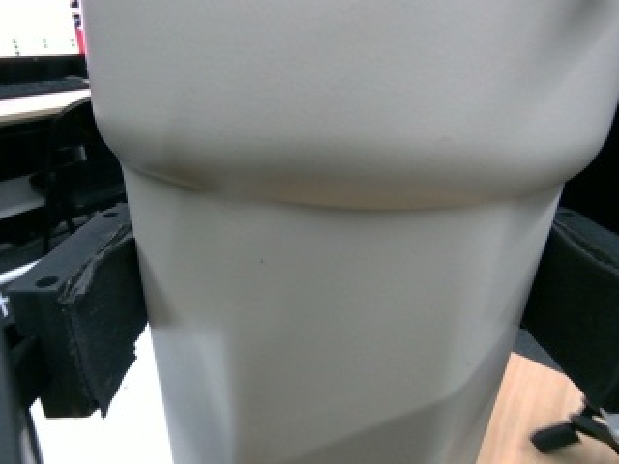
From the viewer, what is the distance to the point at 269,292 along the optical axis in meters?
0.063

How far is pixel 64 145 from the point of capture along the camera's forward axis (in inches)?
54.68

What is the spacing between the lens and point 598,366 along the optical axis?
0.076 m

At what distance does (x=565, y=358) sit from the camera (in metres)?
0.083

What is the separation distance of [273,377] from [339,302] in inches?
0.75

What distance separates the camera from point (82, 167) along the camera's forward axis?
159.3 cm

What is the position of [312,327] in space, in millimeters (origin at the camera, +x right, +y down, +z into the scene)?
(0, 15, 65)

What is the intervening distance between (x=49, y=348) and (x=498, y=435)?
48.6 centimetres

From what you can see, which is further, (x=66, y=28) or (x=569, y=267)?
(x=66, y=28)

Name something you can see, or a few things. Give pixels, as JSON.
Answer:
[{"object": "tumbler", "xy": [349, 240]}]

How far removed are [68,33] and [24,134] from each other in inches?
17.95

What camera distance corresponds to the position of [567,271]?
8.1 cm

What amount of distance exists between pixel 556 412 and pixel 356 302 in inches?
20.62

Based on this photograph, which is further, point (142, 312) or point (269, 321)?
point (142, 312)

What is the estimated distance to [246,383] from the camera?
7.2 cm

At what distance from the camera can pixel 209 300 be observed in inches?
2.66

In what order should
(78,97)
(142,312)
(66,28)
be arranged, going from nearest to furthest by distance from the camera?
(142,312), (78,97), (66,28)

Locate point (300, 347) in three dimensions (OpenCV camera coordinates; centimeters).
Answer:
(-0.1, 1.8, 6.7)
